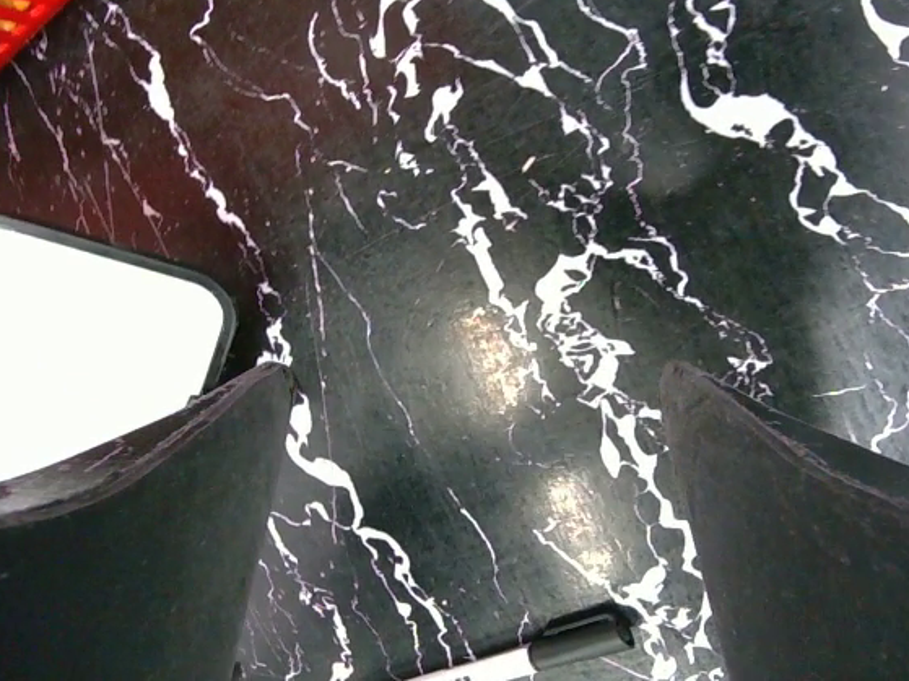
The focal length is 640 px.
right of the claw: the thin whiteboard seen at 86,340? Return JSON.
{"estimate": false}
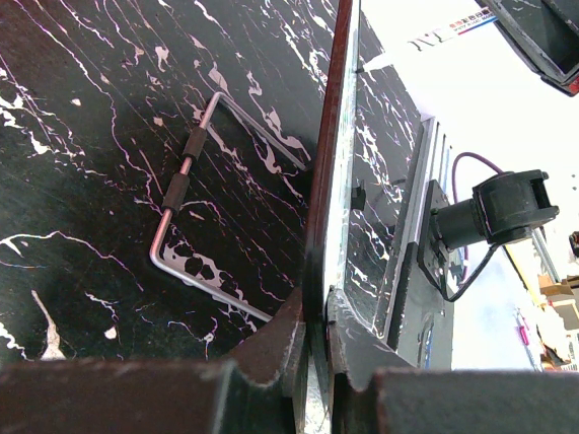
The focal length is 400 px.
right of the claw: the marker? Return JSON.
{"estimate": true}
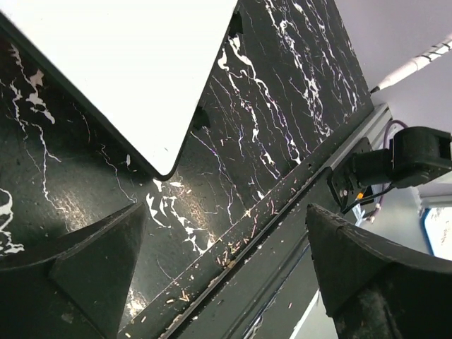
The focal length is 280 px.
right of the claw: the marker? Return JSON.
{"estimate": true}
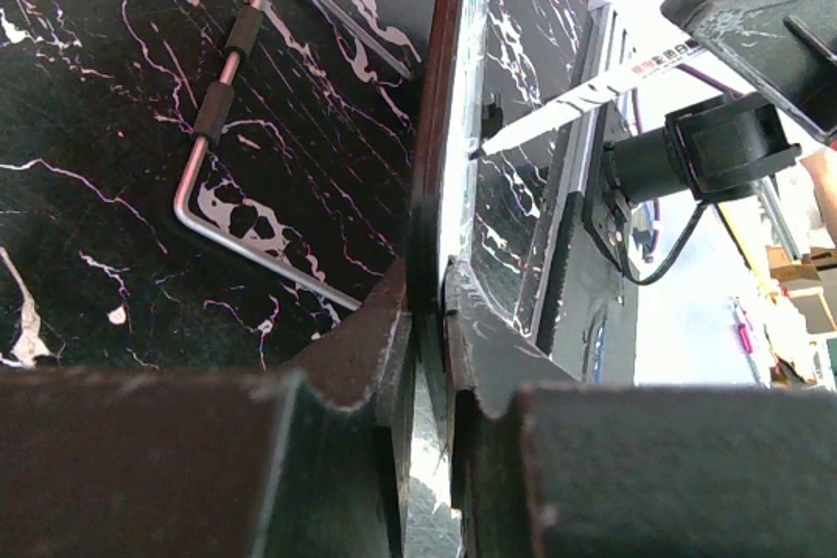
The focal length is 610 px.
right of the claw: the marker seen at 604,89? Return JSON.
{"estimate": true}
